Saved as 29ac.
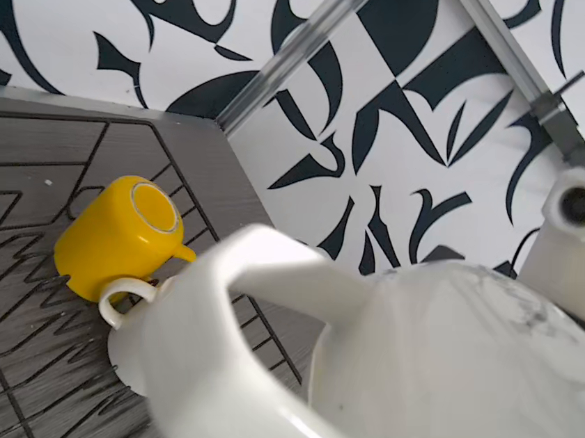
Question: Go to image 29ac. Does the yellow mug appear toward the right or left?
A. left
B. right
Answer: A.

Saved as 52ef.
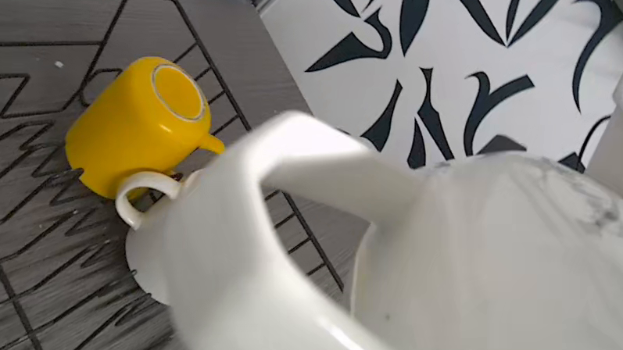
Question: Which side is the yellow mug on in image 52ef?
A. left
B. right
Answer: A.

